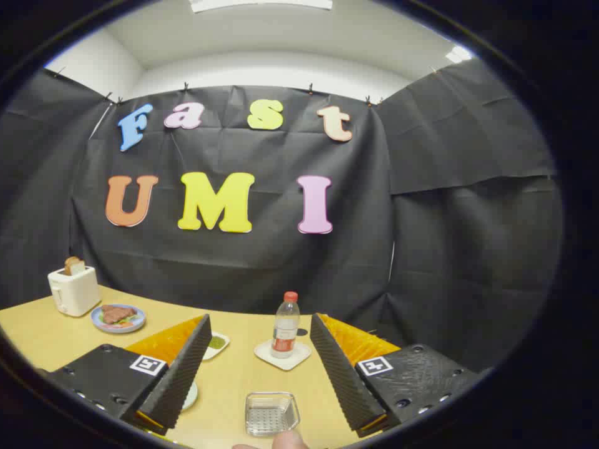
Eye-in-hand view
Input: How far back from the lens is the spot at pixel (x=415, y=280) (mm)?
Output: Roughly 744 mm.
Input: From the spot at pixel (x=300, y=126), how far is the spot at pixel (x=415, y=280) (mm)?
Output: My estimate is 1014 mm.
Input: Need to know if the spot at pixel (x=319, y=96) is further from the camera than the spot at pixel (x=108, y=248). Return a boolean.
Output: True
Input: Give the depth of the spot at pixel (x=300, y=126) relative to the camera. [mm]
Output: Estimated at 937 mm.
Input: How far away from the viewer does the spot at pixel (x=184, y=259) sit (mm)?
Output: I'd estimate 756 mm.
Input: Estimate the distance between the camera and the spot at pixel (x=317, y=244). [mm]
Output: It's 928 mm away.
